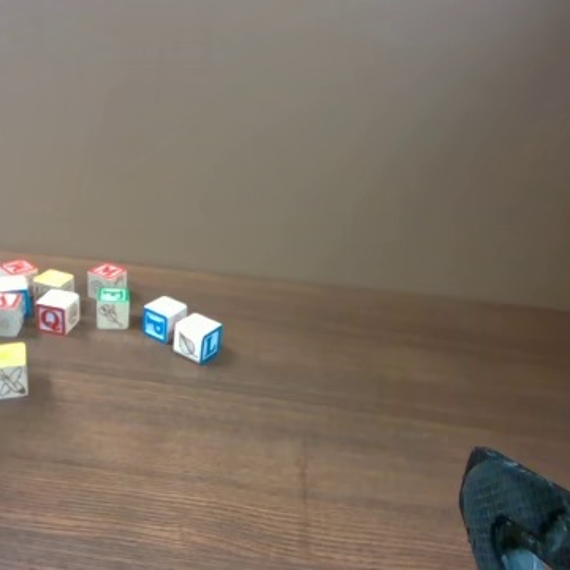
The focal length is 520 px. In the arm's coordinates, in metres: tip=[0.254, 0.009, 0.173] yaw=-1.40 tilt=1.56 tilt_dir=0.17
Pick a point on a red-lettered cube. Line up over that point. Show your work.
Red-lettered cube: pixel (59, 301)
Going straight down, the gripper lands: below the image
Gap right in the image ~ -0.130 m
Gap up in the image ~ 0.349 m
Image right, in the arm's axes = (cos(yaw), sin(yaw)) = (cos(-1.40), sin(-1.40)) = (0.170, -0.985)
Image up, in the arm's axes = (-sin(yaw), cos(yaw)) = (0.985, 0.170)
Move = gap right * image right + gap up * image up = -0.130 * (0.170, -0.985) + 0.349 * (0.985, 0.170) = (0.322, 0.187) m
New position = tip + move = (0.254, 0.009) + (0.322, 0.187) = (0.576, 0.196) m
Length of the move = sqrt(0.322**2 + 0.187**2) = 0.372 m
Lined up to begin with (within 0.02 m)? 0.372 >= 0.02, so no
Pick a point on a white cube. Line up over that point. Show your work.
White cube: pixel (197, 330)
Going straight down, the gripper lands: below the image
Gap right in the image ~ -0.001 m
Gap up in the image ~ 0.320 m
Image right, in the arm's axes = (cos(yaw), sin(yaw)) = (cos(-1.40), sin(-1.40)) = (0.170, -0.985)
Image up, in the arm's axes = (-sin(yaw), cos(yaw)) = (0.985, 0.170)
Move = gap right * image right + gap up * image up = -0.001 * (0.170, -0.985) + 0.320 * (0.985, 0.170) = (0.315, 0.055) m
New position = tip + move = (0.254, 0.009) + (0.315, 0.055) = (0.569, 0.064) m
Length of the move = sqrt(0.315**2 + 0.055**2) = 0.320 m
Lined up to begin with (within 0.02 m)? 0.320 >= 0.02, so no
